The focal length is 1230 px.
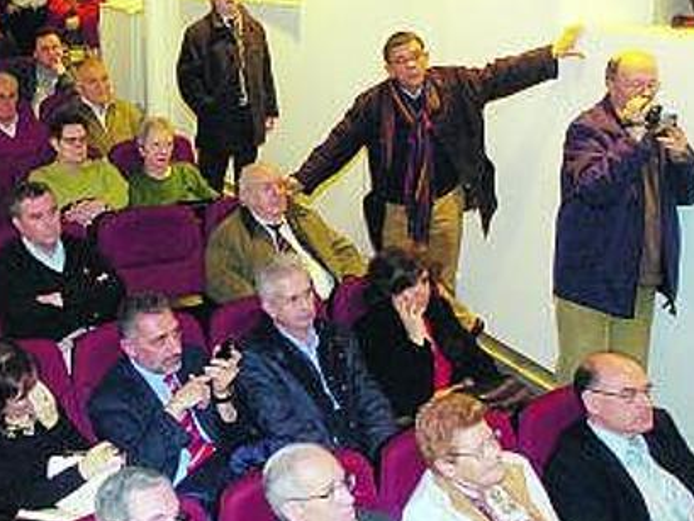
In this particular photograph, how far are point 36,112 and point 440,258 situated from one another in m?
3.12

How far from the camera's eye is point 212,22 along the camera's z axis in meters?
6.67

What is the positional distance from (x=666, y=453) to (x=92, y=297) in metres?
2.08

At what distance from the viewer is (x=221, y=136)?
690cm

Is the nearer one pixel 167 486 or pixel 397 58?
pixel 167 486

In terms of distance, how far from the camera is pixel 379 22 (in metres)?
6.59

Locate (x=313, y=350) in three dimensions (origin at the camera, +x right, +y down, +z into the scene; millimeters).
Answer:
(-109, 283, 3895)

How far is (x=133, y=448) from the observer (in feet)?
11.5

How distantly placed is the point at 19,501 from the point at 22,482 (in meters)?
0.06

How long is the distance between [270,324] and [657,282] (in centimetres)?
146

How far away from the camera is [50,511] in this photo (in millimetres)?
3275

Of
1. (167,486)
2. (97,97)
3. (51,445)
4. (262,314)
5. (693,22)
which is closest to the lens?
(167,486)

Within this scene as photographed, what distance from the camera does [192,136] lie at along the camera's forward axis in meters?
8.65

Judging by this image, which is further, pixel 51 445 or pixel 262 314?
pixel 262 314

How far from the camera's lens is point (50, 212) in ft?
14.4

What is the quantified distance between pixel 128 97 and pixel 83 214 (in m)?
5.31

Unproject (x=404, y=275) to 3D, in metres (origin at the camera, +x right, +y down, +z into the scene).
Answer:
(0.19, 0.05, 4.08)

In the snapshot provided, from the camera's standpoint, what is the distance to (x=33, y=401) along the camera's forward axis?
3.40 metres

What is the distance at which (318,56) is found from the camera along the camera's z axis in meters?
7.38

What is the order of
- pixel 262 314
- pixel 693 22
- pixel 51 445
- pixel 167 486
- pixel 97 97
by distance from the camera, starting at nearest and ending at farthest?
pixel 167 486, pixel 51 445, pixel 262 314, pixel 693 22, pixel 97 97

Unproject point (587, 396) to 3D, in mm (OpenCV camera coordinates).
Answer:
(642, 363, 3411)

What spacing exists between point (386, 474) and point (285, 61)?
16.4ft

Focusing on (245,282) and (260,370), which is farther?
(245,282)
